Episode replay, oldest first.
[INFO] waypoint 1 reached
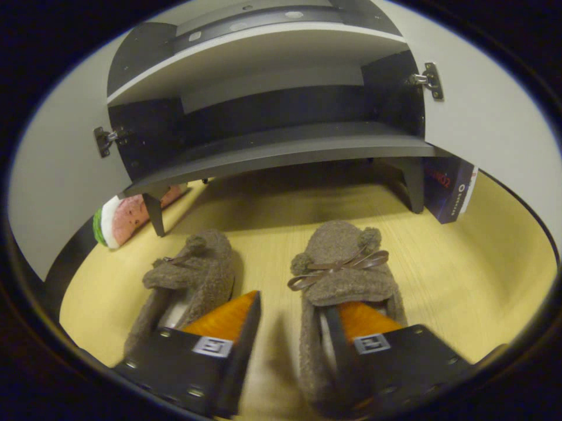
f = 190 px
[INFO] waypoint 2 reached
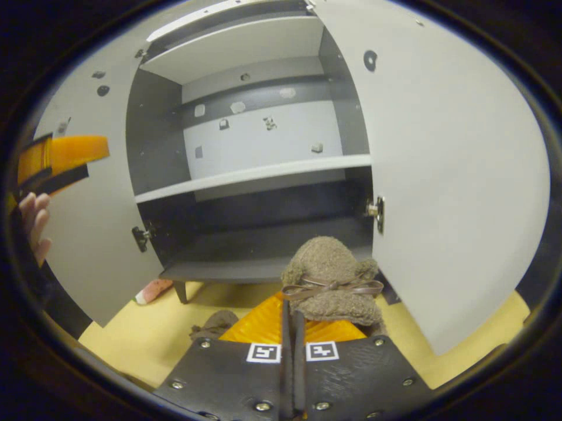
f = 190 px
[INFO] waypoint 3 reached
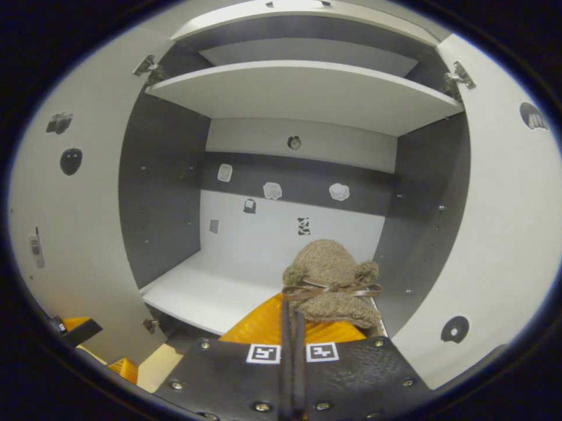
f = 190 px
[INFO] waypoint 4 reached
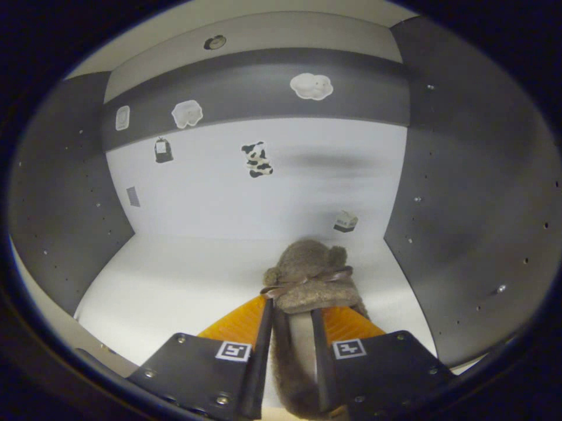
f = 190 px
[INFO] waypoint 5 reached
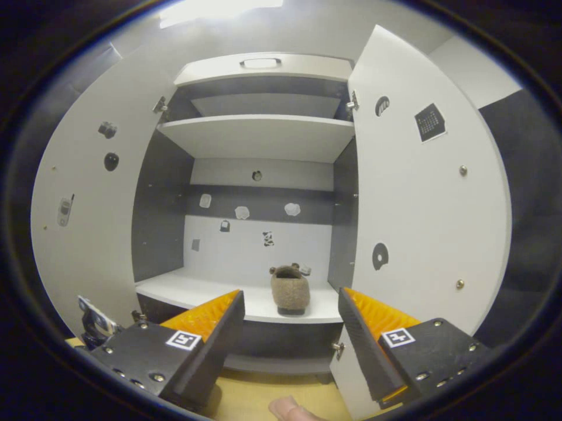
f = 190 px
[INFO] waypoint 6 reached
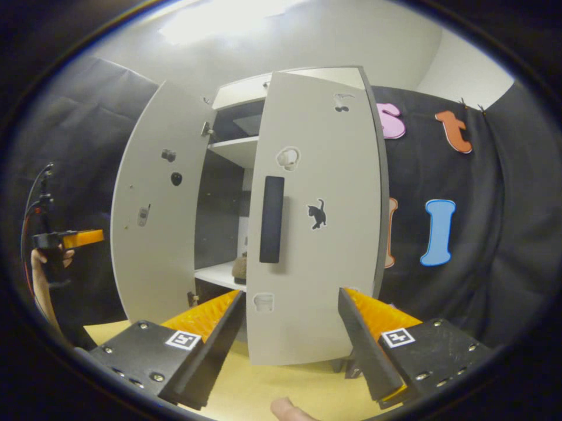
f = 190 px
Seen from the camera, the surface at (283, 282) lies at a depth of 292 millimeters.
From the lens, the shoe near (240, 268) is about 469 millimeters away.
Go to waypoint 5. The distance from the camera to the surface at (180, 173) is 527 millimeters.
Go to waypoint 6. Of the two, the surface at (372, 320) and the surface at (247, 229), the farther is the surface at (247, 229).
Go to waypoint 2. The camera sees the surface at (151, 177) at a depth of 383 millimeters.
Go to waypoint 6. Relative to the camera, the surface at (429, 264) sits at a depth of 568 millimeters.
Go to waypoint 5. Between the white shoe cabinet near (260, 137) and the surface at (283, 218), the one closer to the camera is the white shoe cabinet near (260, 137).
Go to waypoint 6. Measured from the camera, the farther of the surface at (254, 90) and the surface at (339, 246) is the surface at (254, 90).
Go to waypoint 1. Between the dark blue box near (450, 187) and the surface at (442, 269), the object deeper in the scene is the dark blue box near (450, 187).
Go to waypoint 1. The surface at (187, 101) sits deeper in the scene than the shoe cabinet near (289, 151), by 157 millimeters.
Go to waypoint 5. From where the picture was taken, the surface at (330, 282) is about 505 millimeters away.
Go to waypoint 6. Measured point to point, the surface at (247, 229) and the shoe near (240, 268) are 307 millimeters apart.
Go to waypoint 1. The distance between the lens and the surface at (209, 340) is 65 millimeters.
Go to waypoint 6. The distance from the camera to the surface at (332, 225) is 319 millimeters.
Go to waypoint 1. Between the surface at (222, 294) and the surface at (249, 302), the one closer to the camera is the surface at (249, 302).
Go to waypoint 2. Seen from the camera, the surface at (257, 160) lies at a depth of 541 millimeters.
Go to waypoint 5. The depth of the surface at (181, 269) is 538 millimeters.
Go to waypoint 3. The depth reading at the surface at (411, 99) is 173 millimeters.
